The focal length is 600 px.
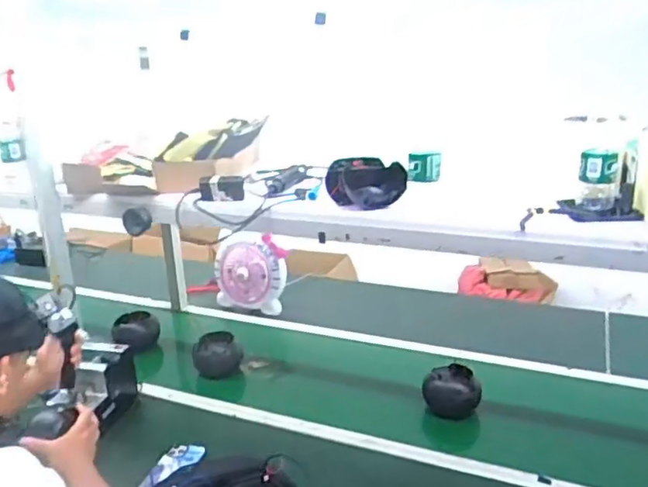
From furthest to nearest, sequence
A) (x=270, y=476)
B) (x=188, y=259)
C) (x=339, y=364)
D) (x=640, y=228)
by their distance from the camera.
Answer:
(x=188, y=259), (x=339, y=364), (x=270, y=476), (x=640, y=228)

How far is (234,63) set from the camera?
1619mm

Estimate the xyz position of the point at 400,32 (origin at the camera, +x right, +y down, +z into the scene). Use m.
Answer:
(0.195, -0.537, 1.521)

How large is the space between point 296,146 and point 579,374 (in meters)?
0.971

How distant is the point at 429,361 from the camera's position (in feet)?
5.607

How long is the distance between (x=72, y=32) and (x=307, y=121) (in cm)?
71.8

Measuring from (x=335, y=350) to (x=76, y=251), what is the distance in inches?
50.57

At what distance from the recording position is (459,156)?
1407 mm

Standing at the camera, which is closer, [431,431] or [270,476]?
[270,476]

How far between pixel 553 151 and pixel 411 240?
1.199 ft

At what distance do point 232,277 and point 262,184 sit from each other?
505 mm

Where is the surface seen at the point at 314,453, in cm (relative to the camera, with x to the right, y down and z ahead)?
(-1.9, 41.1, 117.0)

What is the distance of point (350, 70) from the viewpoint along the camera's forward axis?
155.7 cm

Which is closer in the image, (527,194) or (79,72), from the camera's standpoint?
(527,194)

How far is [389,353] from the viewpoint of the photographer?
1779 mm

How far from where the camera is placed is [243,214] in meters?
1.267

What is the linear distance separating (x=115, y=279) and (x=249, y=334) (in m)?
0.908

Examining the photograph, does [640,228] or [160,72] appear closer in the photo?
[640,228]

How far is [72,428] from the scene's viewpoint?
1.189m

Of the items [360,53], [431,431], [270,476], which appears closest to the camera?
[270,476]

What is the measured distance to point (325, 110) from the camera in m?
1.598

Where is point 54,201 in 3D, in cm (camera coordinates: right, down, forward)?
(-64.2, -10.1, 142.1)

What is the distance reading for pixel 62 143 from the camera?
1.710 metres
